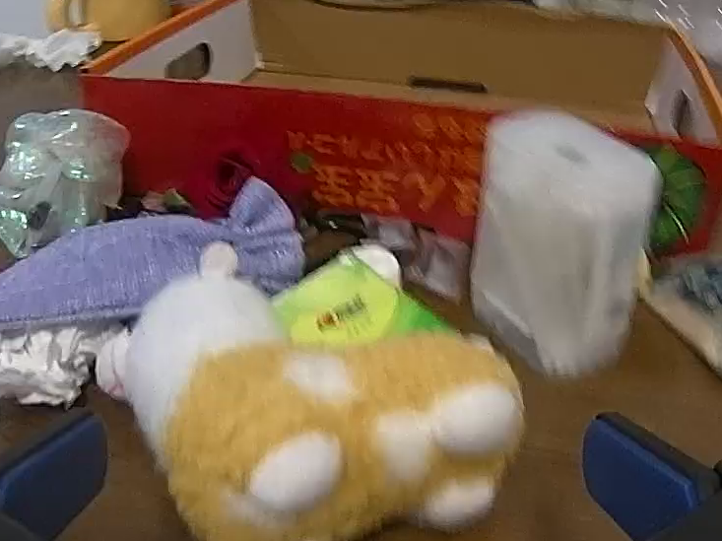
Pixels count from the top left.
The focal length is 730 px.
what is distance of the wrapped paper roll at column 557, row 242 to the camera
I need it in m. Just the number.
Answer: 0.254
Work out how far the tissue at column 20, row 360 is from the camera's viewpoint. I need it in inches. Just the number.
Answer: 9.5
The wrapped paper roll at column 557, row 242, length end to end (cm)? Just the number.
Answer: 9.9
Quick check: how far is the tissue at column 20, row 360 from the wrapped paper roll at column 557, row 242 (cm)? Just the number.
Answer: 19.7
